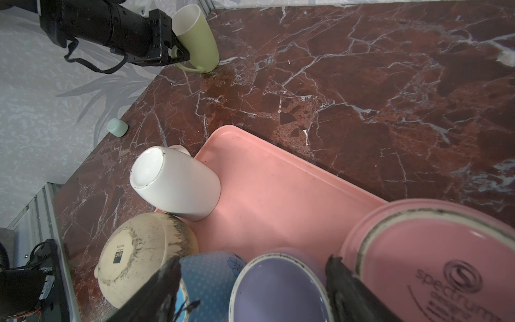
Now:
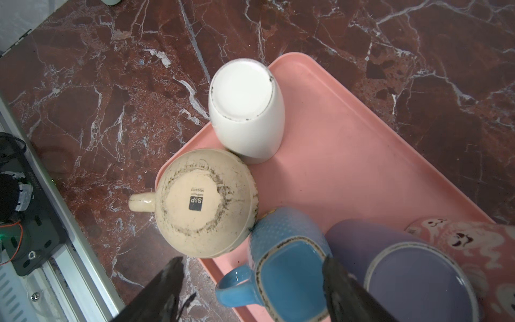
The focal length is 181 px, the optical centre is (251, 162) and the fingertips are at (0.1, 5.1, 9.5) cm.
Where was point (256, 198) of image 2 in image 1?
[176, 246]
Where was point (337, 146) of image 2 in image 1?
[263, 186]
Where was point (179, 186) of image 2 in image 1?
[110, 246]
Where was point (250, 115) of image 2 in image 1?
[149, 181]
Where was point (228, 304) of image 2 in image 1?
out of view
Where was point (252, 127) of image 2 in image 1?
[155, 189]
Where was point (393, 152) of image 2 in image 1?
[311, 177]
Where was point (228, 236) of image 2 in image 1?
[140, 282]
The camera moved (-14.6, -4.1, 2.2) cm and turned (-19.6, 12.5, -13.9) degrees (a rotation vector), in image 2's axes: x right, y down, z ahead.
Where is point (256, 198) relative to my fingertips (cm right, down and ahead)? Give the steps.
Match in image 1: (176, 246)
Lens distortion: small
Without the rotation = (176, 246) rotated by (19.6, -12.5, 13.9) degrees = (121, 160)
Disparity in x = 121 - 256 = -135 px
Pixels from centre = 121 - 251 = -130 px
Depth = (focal length * move right - pixels from centre * move ahead) / disparity = (181 * (-14.6) - (-130) * 2.2) / (-135) = (-2642.6 - (-286)) / (-135) = -2356.6 / (-135) = 17.5 cm
Right of the camera: about 0.5 cm
Down from the camera: about 3.2 cm
From the fingertips = (right, down, depth) - fingertips = (0.5, 3.2, 17.5) - (0.1, 5.1, 9.5) = (0.4, -1.9, 8.0) cm
Is that point where the fingertips would close? no
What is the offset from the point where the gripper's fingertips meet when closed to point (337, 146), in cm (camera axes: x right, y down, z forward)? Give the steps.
Match in image 1: (263, 186)
Lens distortion: small
Without the rotation = (263, 186) rotated by (19.6, -12.5, 13.9) degrees = (225, 121)
Disparity in x = 225 - 337 = -112 px
Pixels from centre = 225 - 251 = -26 px
Depth = (focal length * move right - pixels from centre * move ahead) / disparity = (181 * (-14.6) - (-26) * 2.2) / (-112) = (-2642.6 - (-57.2)) / (-112) = -2585.4 / (-112) = 23.1 cm
Right of the camera: about 10.9 cm
Down from the camera: about -1.8 cm
From the fingertips = (right, down, depth) - fingertips = (10.9, -1.8, 23.1) - (0.1, 5.1, 9.5) = (10.8, -6.9, 13.6) cm
Is that point where the fingertips would close? no
